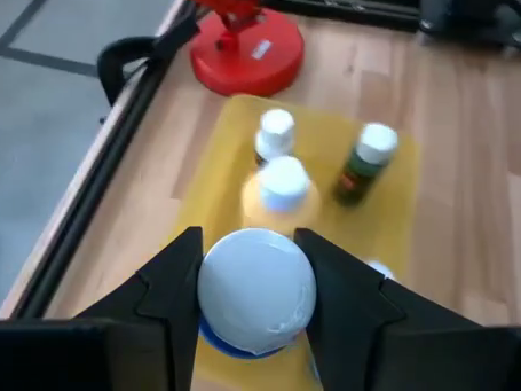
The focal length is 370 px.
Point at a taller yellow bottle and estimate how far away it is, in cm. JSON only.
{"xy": [281, 200], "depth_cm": 21.3}
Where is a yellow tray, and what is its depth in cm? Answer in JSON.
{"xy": [368, 229], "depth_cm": 36.8}
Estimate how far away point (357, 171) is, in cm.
32.4
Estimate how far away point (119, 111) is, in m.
0.44
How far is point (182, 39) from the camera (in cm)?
45.8
